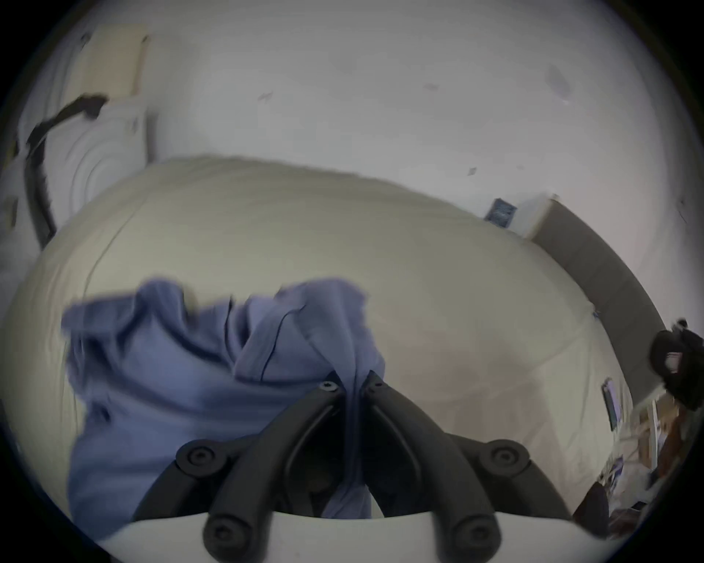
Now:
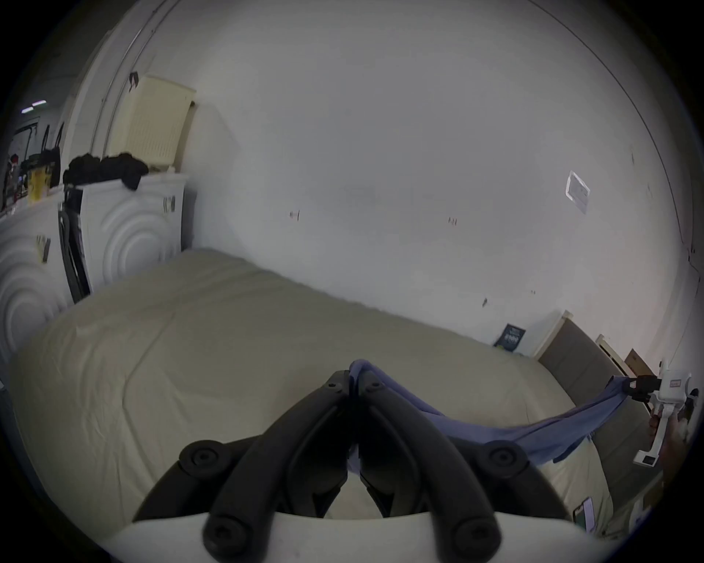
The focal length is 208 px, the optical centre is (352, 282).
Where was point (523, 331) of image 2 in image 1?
[513, 208]
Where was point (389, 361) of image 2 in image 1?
[382, 204]
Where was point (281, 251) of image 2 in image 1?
[253, 135]
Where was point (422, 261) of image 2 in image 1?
[402, 126]
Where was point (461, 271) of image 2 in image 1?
[444, 136]
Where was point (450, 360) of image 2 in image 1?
[445, 214]
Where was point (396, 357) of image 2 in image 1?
[389, 202]
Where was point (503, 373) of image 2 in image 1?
[499, 237]
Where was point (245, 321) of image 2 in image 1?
[222, 183]
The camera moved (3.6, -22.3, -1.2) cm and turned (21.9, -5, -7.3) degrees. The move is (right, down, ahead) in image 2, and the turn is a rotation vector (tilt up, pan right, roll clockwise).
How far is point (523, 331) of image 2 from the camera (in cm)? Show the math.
Match in image 1: (513, 208)
Lens distortion: too large to triangulate
Depth by eye ≈ 90.9 cm
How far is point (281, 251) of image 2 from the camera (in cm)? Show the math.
Match in image 1: (253, 135)
Lens distortion: too large to triangulate
Depth by eye ≈ 92.2 cm
